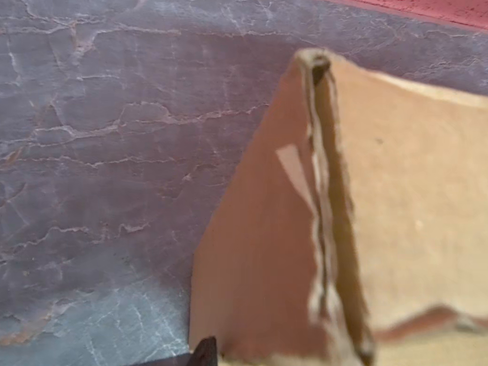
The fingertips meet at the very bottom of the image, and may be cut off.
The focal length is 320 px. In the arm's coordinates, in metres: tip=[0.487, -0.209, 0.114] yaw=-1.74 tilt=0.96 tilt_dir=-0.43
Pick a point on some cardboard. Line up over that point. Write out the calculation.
Cardboard: at (416, 208)
Going straight down, the gripper lands at: (215, 342)
Offset right in the picture ≈ 0.006 m
Offset up in the picture ≈ 0.023 m
Picture right, in the arm's axes = (cos(yaw), sin(yaw)) = (cos(-1.74), sin(-1.74)) = (-0.168, -0.986)
Picture up, in the arm's axes = (-sin(yaw), cos(yaw)) = (0.986, -0.168)
Move = offset right · picture right + offset up · picture up = 0.006 · (-0.168, -0.986) + 0.023 · (0.986, -0.168) = (0.022, -0.010) m
Target = tip + move = (0.487, -0.209) + (0.022, -0.010) = (0.509, -0.219) m
Length of the move = √(0.022² + (-0.010)²) = 0.024 m
Already lined up (within 0.02 m)? 0.024 ≥ 0.02, so no
